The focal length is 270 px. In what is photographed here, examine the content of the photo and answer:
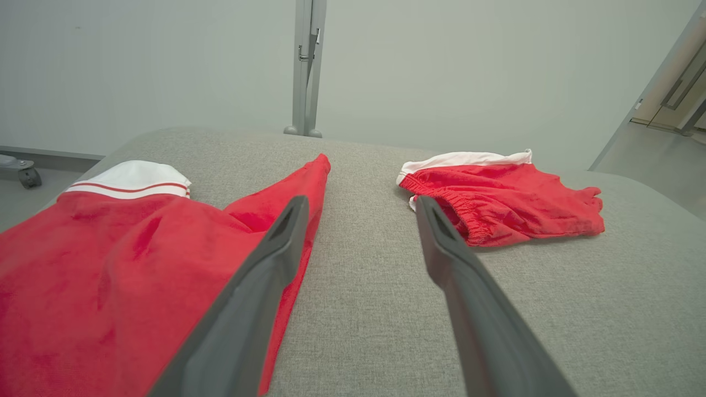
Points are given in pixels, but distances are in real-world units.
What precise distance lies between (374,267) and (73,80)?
867 millimetres

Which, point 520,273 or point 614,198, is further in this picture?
point 614,198

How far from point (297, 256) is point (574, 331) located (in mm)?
260

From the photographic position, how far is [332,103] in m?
0.706

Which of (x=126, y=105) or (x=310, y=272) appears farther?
(x=126, y=105)

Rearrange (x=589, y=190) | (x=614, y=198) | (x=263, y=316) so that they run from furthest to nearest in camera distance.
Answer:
(x=614, y=198) > (x=589, y=190) > (x=263, y=316)

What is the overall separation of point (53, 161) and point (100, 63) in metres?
0.384

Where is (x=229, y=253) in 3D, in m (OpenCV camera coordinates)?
(-0.080, 0.041, 0.174)

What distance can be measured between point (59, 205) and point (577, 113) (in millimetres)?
1086

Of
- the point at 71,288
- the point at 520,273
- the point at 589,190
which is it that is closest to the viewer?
the point at 71,288

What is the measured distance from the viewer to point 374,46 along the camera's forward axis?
0.633m

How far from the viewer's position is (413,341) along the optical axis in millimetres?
194

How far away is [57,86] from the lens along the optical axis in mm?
624

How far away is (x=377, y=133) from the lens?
2.496 ft

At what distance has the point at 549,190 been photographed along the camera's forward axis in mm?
375

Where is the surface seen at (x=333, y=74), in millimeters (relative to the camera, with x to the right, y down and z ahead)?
(-47, -285, 663)

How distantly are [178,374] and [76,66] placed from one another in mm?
893

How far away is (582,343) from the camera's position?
211 mm

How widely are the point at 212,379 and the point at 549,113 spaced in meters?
0.949

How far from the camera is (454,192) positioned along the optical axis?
0.267 metres

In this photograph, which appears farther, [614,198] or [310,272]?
[614,198]

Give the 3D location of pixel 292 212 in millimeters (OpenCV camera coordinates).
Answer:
(-21, 8, 95)

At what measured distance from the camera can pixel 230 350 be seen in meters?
0.057
